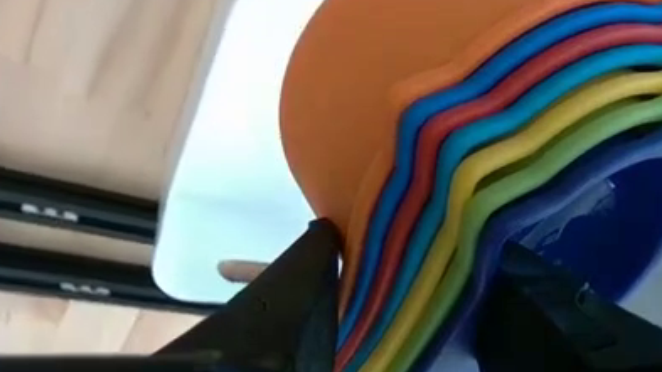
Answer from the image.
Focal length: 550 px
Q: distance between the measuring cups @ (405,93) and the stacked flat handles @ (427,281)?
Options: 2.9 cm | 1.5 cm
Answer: 2.9 cm
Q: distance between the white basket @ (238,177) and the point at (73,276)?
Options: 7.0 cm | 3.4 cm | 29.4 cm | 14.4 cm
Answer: 14.4 cm
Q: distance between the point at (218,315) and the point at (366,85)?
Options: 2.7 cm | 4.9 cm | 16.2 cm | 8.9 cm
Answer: 4.9 cm
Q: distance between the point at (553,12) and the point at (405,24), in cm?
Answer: 2.8 cm.
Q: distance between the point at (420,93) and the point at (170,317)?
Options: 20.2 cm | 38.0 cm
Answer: 38.0 cm
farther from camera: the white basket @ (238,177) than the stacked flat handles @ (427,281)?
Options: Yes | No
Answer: Yes
